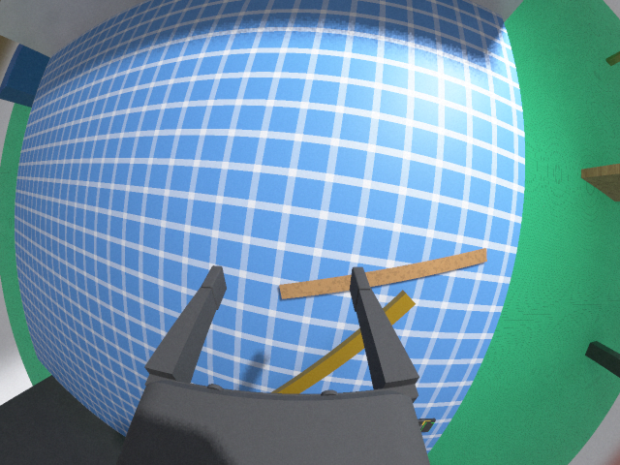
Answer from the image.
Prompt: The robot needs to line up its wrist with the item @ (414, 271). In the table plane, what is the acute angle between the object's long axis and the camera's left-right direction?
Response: Approximately 9 deg

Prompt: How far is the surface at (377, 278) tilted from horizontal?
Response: Approximately 0 deg

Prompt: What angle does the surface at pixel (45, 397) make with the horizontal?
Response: Approximately 90 deg

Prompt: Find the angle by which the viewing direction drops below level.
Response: Approximately 83 deg

